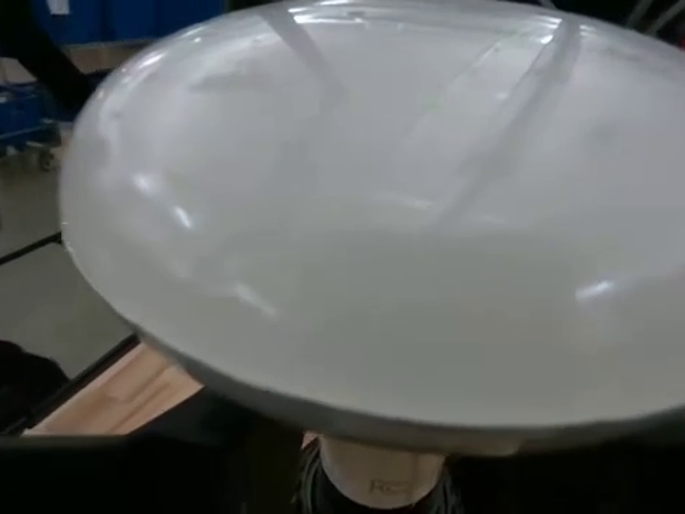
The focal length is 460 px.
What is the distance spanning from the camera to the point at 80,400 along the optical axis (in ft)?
1.448

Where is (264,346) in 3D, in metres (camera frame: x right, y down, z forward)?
(-0.009, 0.010, 0.051)

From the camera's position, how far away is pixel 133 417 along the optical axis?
16.76 inches

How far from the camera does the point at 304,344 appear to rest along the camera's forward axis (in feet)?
0.166

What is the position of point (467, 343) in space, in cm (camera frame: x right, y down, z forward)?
(1.3, 0.9, 5.0)

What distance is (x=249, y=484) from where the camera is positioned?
62mm

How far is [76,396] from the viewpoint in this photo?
44.5 cm

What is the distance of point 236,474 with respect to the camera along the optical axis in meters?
0.057

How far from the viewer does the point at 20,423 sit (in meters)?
0.413

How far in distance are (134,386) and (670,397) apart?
1.609 ft

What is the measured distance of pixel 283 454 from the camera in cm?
8.1

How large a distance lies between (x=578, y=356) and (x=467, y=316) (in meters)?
0.012

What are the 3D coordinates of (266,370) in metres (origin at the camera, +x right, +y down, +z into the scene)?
(-0.008, 0.012, 0.050)

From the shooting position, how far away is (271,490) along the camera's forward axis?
2.94 inches
